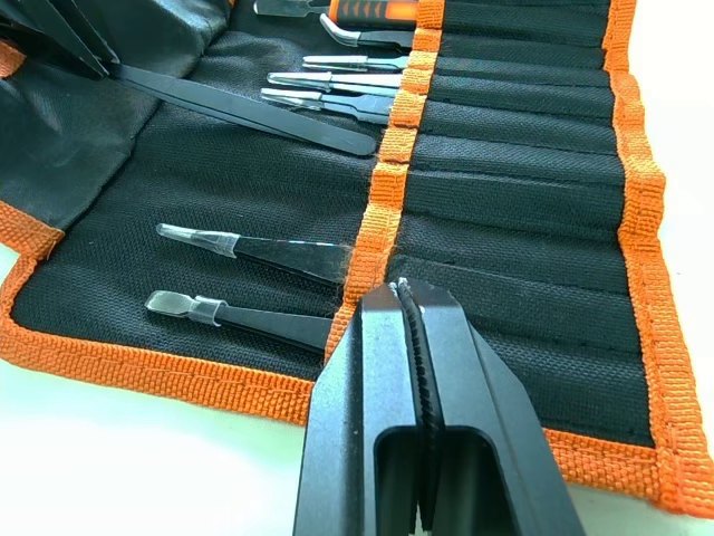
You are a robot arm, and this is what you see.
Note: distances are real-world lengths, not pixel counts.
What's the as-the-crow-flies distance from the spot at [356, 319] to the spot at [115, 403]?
0.067 meters
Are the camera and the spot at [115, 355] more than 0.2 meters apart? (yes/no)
no
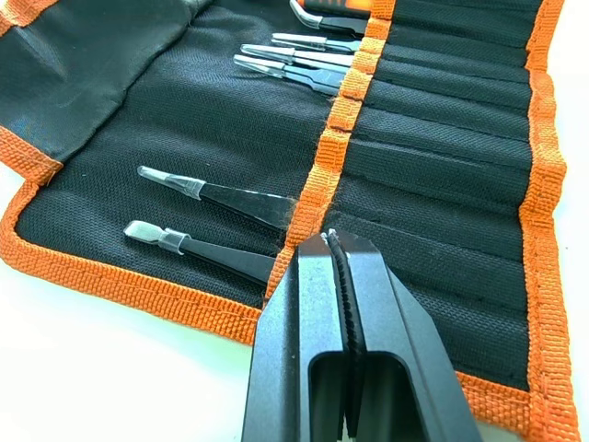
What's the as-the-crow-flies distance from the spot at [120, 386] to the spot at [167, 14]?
0.156 meters
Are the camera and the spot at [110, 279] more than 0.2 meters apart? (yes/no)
no
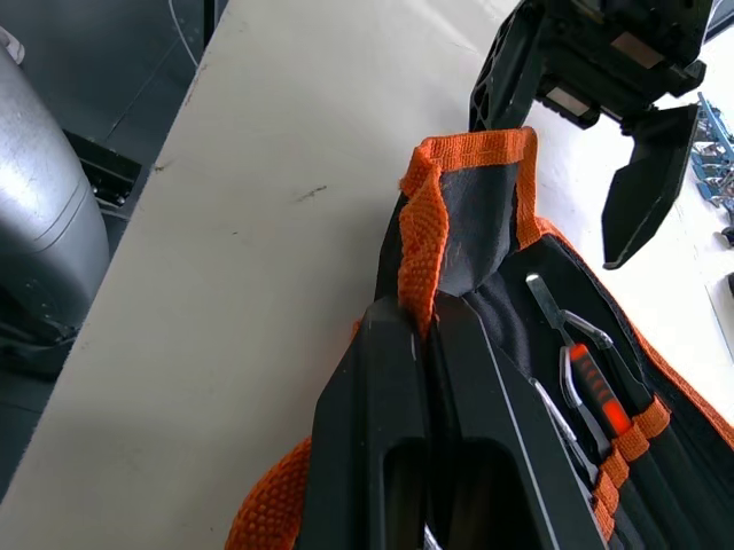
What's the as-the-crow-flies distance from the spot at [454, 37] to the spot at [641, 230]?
0.171 meters
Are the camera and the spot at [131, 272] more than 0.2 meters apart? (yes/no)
no
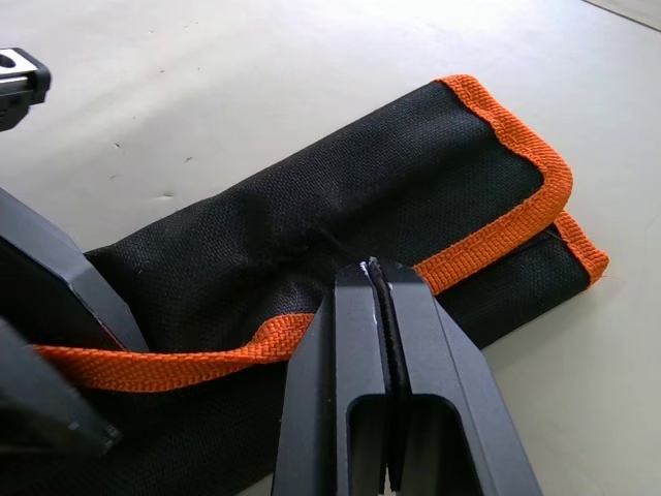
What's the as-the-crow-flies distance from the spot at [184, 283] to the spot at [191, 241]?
0.013 meters
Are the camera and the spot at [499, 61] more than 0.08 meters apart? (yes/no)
yes
